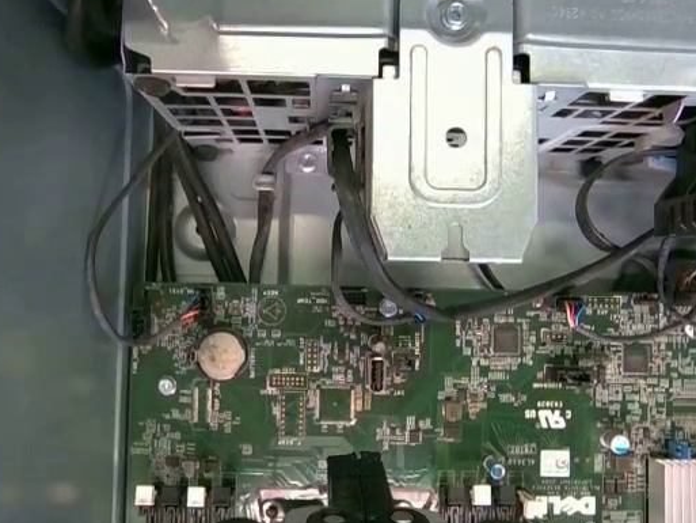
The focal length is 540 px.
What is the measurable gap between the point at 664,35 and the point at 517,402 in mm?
151

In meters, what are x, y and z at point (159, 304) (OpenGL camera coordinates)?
(-0.081, -0.019, -0.228)

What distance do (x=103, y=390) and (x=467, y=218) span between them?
15.3 cm

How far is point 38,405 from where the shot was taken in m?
0.159

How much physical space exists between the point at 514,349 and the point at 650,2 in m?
0.140

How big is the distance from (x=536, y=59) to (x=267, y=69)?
79 millimetres

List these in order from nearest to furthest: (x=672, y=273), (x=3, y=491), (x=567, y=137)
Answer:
1. (x=3, y=491)
2. (x=567, y=137)
3. (x=672, y=273)

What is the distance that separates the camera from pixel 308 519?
0.108 metres

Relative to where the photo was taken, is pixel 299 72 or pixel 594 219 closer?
pixel 299 72

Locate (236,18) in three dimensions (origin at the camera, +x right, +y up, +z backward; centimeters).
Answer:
(-3.2, 7.0, -15.2)

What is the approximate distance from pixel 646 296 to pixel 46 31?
254 millimetres

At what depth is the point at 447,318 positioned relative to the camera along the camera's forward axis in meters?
0.215

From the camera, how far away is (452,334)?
23.7cm

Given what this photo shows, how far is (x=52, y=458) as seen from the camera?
0.553 ft

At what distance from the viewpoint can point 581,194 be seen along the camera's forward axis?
0.231 metres

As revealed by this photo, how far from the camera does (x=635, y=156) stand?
0.228 meters

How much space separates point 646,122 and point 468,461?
153 mm

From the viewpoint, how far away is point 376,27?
15.6 centimetres

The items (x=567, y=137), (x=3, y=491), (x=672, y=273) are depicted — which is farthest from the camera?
(x=672, y=273)

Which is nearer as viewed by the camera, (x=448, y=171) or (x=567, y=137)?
(x=448, y=171)

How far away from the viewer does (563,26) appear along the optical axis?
0.521ft

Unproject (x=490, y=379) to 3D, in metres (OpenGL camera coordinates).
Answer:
(0.062, -0.051, -0.237)

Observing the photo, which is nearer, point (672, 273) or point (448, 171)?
point (448, 171)
